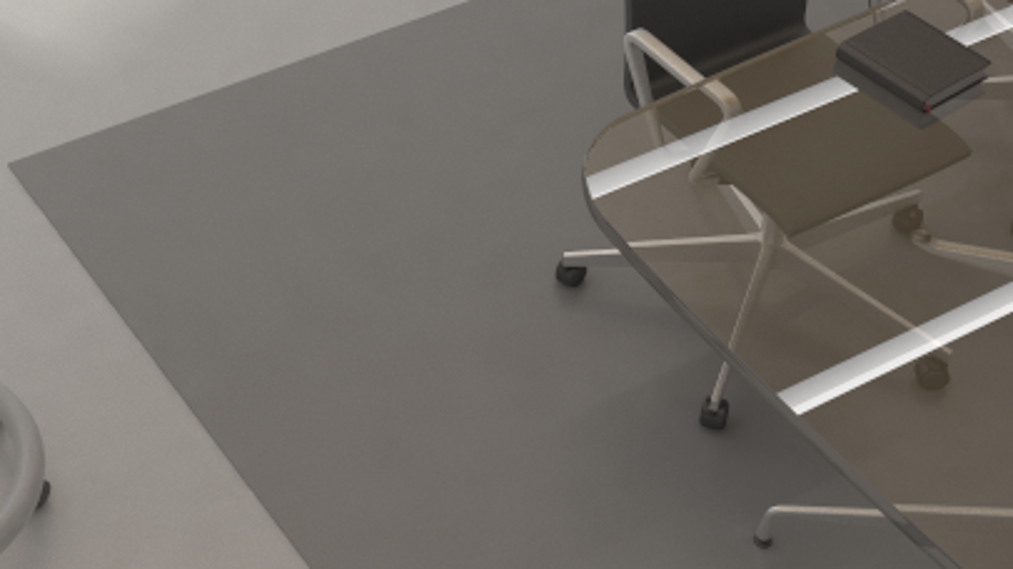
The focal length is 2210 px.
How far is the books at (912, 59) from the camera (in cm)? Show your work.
Edge pixels: (854, 34), (961, 97)
Actual size ≈ 19.8 cm
Apparent size = √((961 - 854)² + (97 - 34)²) = 124 px
Distance = focal length × actual size / apparent size = 2210 × 19.8 / 124 = 352.9 cm
